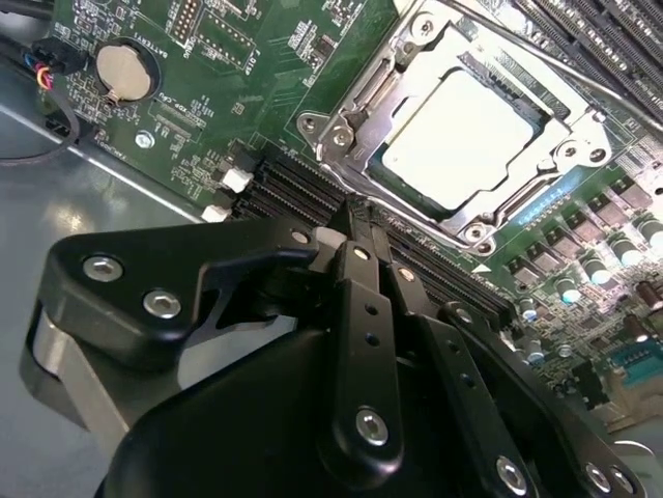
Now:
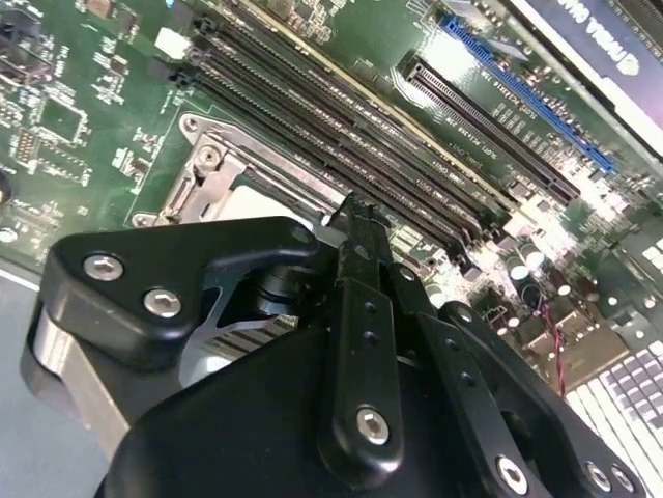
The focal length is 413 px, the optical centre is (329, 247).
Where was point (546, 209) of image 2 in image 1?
out of view
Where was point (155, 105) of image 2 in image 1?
out of view
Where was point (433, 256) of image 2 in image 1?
out of view
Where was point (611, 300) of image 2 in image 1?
out of view
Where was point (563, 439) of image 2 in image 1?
on the gripper
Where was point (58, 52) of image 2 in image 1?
out of view
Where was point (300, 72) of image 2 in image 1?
out of view
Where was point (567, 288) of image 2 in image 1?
out of view
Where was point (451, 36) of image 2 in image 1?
out of view
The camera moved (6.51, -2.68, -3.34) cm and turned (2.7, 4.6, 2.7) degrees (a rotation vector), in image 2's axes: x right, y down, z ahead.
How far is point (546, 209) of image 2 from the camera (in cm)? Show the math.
Match in image 1: out of view, so can't triangulate
Depth by eye: about 18.3 cm
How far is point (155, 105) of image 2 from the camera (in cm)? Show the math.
Match in image 1: out of view, so can't triangulate
Depth by eye: about 16.2 cm
